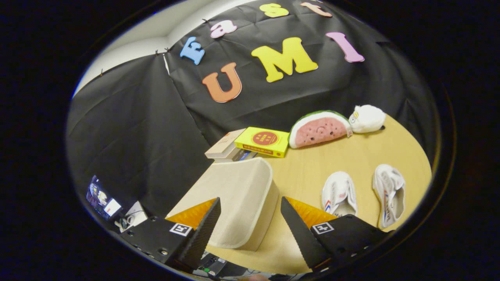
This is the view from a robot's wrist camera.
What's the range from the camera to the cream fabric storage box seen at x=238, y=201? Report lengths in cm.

Depth: 23 centimeters.

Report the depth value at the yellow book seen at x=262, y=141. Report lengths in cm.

Depth: 62 centimeters.

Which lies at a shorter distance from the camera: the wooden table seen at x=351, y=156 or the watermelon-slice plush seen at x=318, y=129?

It looks like the wooden table is nearer.

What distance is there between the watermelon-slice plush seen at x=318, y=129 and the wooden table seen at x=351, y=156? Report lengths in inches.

~8 inches

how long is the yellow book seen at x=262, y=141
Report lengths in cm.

Somewhere around 27 centimeters.

